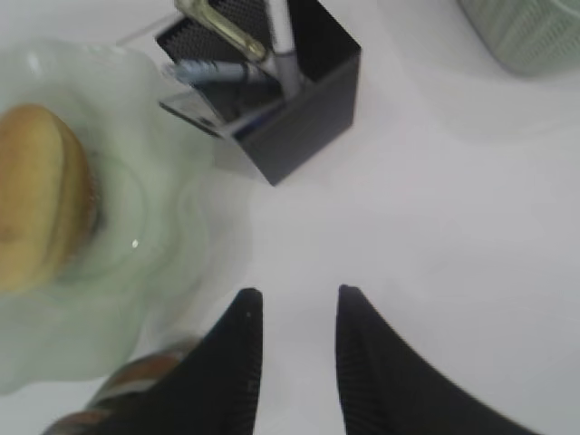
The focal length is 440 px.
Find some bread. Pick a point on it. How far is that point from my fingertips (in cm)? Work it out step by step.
Where the fingertips would meet: at (298, 320), depth: about 12.0 cm
Bread: at (47, 201), depth: about 25.9 cm
Ahead = object depth - fingertip depth = 25.9 - 12.0 = 13.9 cm
Right of the fingertips: about -14.2 cm
Down from the fingertips: about -3.2 cm
Straight-line distance = sqrt(ahead^2 + right^2 + down^2) = sqrt(13.9^2 + (-14.2)^2 + (-3.2)^2) = 20.1 cm
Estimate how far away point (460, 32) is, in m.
0.312
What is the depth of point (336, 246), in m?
0.296
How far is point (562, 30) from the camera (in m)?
0.228
